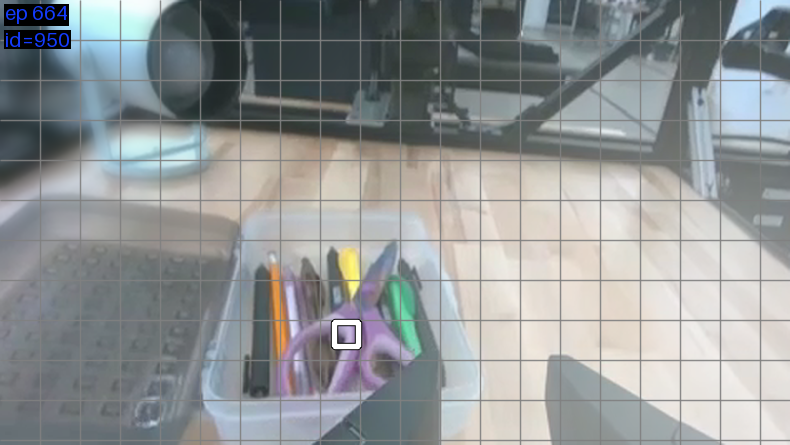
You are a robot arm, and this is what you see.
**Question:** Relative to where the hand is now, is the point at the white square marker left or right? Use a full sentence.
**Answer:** With the gripper as reference, the point at the white square marker sits to the left.

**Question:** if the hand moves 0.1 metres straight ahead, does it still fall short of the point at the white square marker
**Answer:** Yes.

